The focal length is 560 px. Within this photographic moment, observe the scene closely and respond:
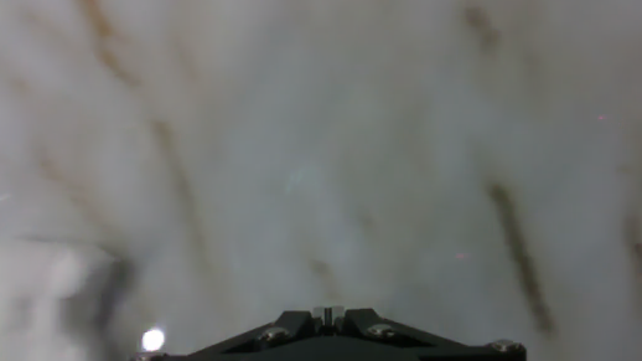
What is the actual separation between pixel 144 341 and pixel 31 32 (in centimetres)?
17.0

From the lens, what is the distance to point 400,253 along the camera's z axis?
29.0 cm

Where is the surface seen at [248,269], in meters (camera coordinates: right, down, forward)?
(-0.038, 0.047, 0.297)

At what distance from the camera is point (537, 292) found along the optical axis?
0.29 m

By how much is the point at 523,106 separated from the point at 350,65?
8.8cm

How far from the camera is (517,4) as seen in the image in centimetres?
26.7

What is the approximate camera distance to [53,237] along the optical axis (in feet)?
0.99

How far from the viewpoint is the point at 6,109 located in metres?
0.29

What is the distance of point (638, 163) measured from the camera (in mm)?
275

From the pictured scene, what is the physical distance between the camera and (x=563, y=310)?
290 mm

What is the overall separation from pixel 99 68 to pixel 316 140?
0.378ft

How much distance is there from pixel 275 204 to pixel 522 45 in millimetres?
146

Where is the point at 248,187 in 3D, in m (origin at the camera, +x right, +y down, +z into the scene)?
(-0.037, 0.004, 0.290)

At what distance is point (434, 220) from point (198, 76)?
5.52 inches

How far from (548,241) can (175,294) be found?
196 millimetres

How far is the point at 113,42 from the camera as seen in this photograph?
28.3cm

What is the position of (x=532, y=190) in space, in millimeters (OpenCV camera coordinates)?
(107, 5, 281)

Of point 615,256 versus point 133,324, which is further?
point 133,324

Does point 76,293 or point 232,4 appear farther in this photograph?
point 76,293

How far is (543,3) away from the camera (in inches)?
10.46
